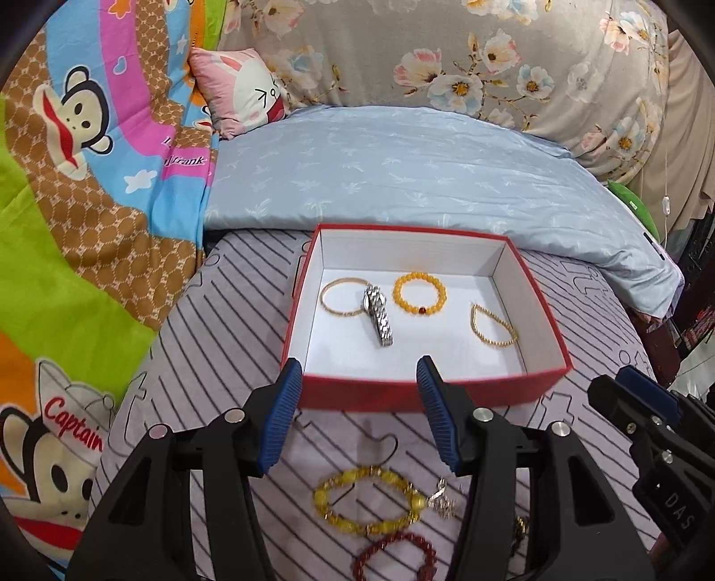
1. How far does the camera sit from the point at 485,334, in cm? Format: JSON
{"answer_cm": 27.1}
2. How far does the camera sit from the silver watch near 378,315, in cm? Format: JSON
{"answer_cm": 27.0}
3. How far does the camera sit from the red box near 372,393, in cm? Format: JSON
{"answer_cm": 18.0}
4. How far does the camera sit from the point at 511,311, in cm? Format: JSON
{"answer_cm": 28.4}
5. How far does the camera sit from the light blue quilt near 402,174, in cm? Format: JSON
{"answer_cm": 47.0}
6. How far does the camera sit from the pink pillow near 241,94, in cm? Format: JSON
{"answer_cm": 63.0}
